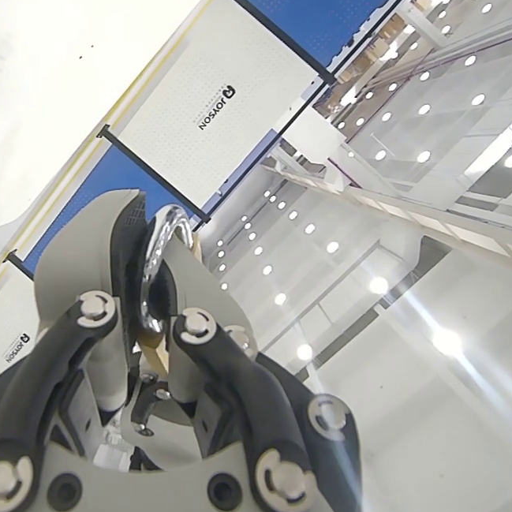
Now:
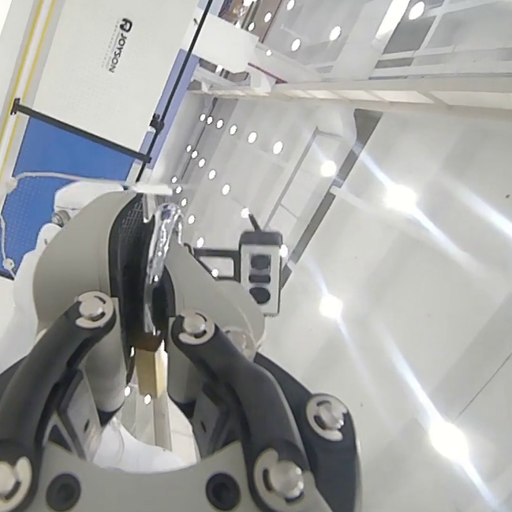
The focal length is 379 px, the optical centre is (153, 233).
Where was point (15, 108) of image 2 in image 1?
[102, 132]
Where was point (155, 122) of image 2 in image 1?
[224, 188]
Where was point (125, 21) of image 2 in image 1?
[229, 88]
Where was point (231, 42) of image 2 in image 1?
[318, 134]
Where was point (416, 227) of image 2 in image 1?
[457, 376]
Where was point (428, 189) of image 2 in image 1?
[479, 342]
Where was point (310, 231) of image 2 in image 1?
[341, 341]
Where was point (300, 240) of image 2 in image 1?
[328, 346]
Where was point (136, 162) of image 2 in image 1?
[195, 217]
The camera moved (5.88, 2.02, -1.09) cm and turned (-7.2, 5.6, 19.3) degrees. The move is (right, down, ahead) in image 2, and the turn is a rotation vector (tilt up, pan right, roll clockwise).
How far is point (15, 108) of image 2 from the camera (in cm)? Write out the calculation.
Same point in image 1: (102, 132)
Lens distortion: small
Corrected for the turn = (102, 132) rotated by (7.2, -5.6, -19.3) degrees = (20, 108)
Shift in x = 20 - 15 = 5 px, too small to triangulate
Depth by eye ~ 305.2 cm
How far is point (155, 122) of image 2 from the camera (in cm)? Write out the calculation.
Same point in image 1: (224, 188)
Lens distortion: small
Corrected for the turn = (224, 188) rotated by (7.2, -5.6, -19.3) degrees = (161, 125)
Shift in x = 161 - 155 = 6 px, too small to triangulate
Depth by eye ~ 314.2 cm
